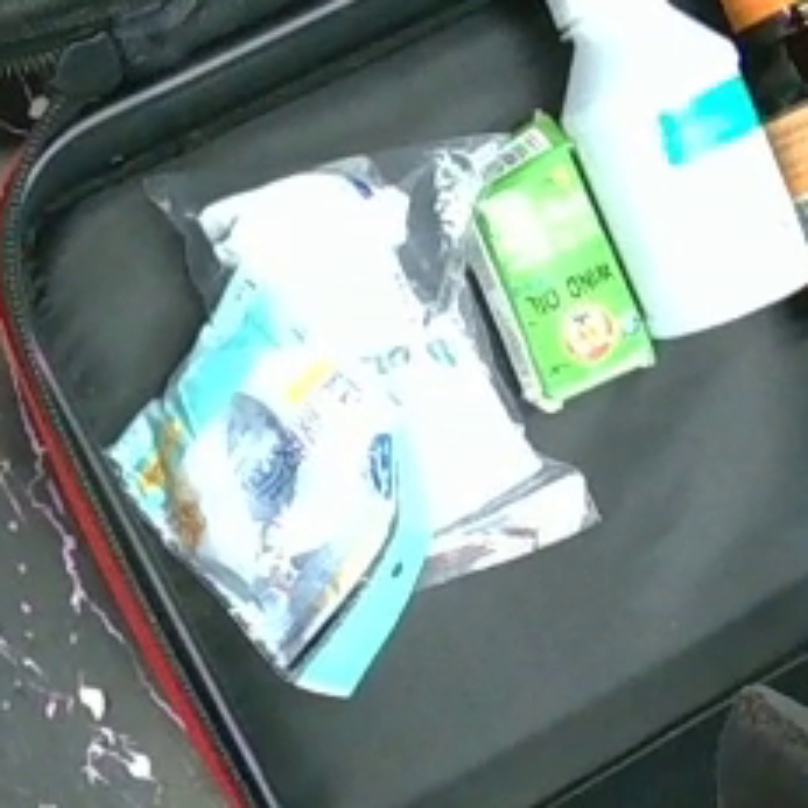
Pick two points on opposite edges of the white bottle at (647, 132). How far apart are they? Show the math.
True span ≈ 4.2 cm
Edge pixels: (582, 161), (746, 91)
Span in pixels = sqrt((746 - 582)^2 + (161 - 91)^2) = 178 px
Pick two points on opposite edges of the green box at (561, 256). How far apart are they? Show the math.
True span ≈ 3.5 cm
Edge pixels: (483, 290), (608, 237)
Span in pixels = sqrt((608 - 483)^2 + (290 - 237)^2) = 136 px
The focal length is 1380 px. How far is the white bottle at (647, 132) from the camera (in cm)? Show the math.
Distance from the camera = focal length * true span / span in pixels = 1380 * 4.2 / 178 = 32.6 cm
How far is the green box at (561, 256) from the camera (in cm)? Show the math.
Distance from the camera = focal length * true span / span in pixels = 1380 * 3.5 / 136 = 35.5 cm
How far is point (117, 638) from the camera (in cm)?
36.6
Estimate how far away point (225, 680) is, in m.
0.366
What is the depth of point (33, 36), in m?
0.258
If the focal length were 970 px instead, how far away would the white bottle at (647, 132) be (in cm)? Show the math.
Distance from the camera = focal length * true span / span in pixels = 970 * 4.2 / 178 = 22.9 cm
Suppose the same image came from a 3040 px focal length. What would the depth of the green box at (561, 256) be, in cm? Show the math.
Distance from the camera = focal length * true span / span in pixels = 3040 * 3.5 / 136 = 78.2 cm
